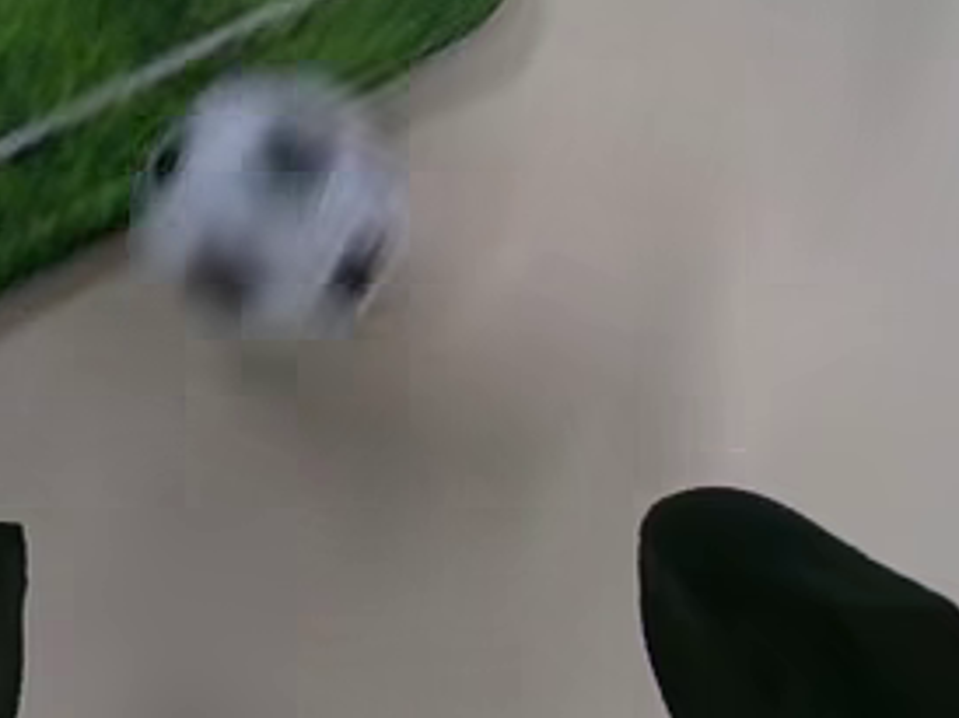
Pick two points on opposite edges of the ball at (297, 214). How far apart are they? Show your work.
Physical span ≈ 2.5 cm
Edges: (167, 133), (387, 270)
Span in the image = sqrt((387 - 167)^2 + (270 - 133)^2) = 259 px
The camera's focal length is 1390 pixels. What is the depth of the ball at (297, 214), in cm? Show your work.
Depth = focal length * physical span / span in the image = 1390 * 2.5 / 259 = 13.4 cm
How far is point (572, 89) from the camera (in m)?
0.149
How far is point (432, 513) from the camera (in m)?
0.128
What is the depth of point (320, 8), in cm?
14.9
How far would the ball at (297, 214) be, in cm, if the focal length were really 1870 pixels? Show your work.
Depth = focal length * physical span / span in the image = 1870 * 2.5 / 259 = 18.1 cm
